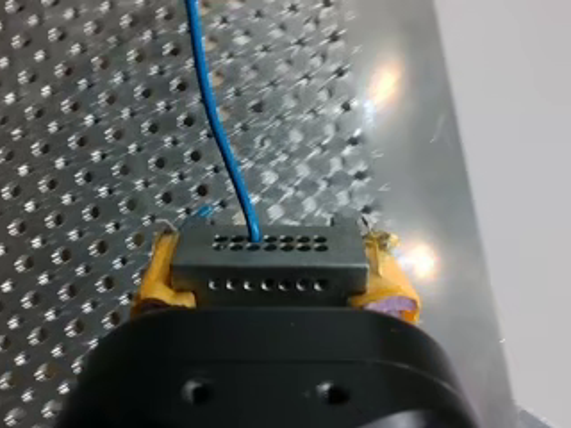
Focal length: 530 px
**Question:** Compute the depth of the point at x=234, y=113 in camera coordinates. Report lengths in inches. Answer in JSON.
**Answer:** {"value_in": 11.9}

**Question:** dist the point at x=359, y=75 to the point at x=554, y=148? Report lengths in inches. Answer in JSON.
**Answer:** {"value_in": 4.9}

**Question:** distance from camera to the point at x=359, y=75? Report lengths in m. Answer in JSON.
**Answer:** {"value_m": 0.309}

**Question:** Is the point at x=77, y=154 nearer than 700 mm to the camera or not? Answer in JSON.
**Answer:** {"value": true}

